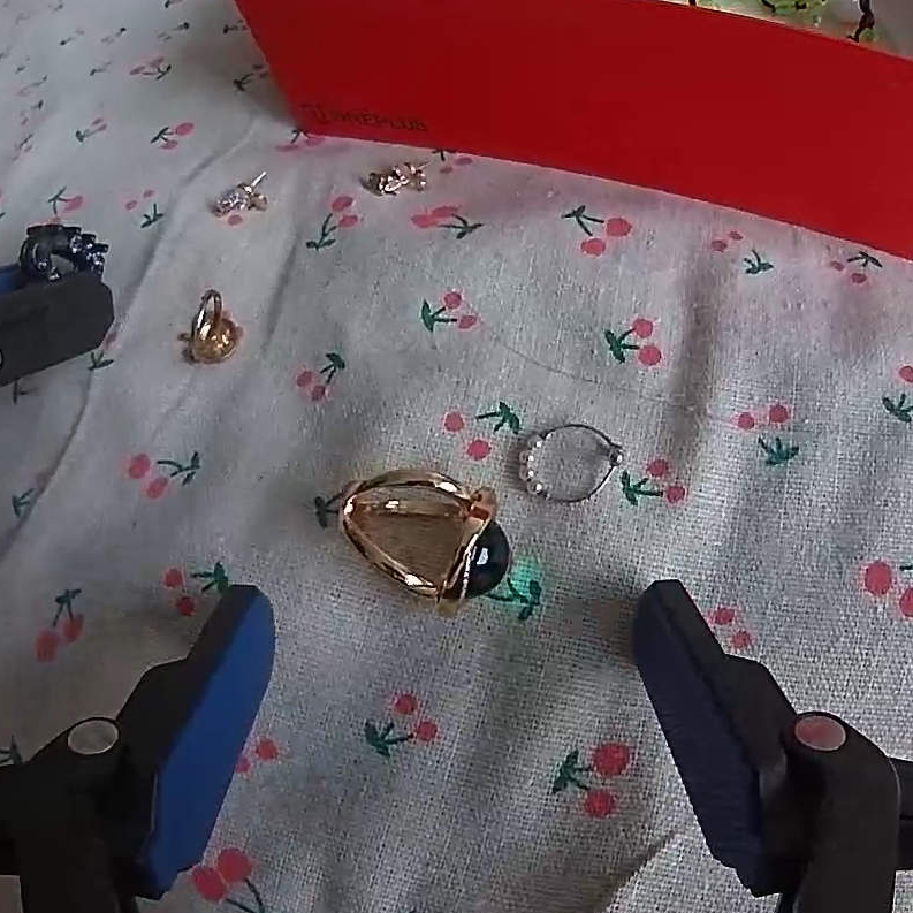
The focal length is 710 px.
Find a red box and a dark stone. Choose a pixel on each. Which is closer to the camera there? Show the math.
Red box: pixel (637, 98), depth: about 14.0 cm
Dark stone: pixel (491, 564), depth: about 11.7 cm
Depths: 11.7 < 14.0
Closer to the camera: dark stone
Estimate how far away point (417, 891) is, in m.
0.098
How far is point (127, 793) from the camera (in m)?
0.065
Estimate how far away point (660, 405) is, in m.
0.133
